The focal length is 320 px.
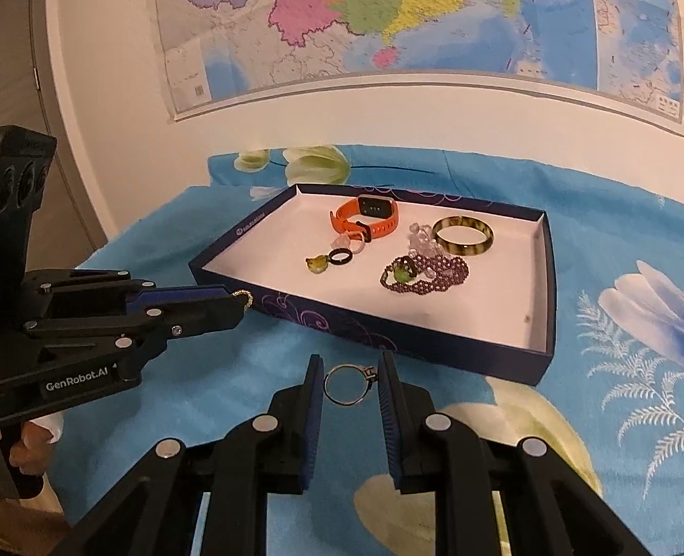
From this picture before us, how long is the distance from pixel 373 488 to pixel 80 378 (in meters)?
0.141

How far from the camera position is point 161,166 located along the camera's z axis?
0.713 m

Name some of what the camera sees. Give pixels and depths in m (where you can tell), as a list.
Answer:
- tortoiseshell bangle (464, 236)
- thin silver ring (345, 384)
- dark blue shallow box (399, 336): 0.189 m
- orange smartwatch (368, 217)
- purple beaded bracelet (425, 274)

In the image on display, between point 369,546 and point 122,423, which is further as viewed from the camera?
point 122,423

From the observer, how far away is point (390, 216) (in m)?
0.308

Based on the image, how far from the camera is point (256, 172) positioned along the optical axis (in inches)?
21.05

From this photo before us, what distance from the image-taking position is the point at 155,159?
0.708 meters

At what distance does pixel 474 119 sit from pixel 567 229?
18.2 centimetres

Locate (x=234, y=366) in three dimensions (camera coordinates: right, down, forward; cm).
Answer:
(-7.7, 6.2, 21.2)

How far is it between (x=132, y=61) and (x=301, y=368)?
2.788ft

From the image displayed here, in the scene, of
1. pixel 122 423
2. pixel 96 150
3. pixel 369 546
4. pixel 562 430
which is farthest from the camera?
pixel 96 150

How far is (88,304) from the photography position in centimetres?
13.1

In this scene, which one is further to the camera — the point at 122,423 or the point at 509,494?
the point at 122,423

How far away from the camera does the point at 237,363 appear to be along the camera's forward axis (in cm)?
21.4

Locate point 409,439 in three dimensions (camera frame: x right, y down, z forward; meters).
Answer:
(0.017, 0.042, 0.074)

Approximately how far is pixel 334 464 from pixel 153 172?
884 millimetres

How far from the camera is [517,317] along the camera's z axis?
207 millimetres

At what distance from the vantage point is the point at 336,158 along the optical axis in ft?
1.496
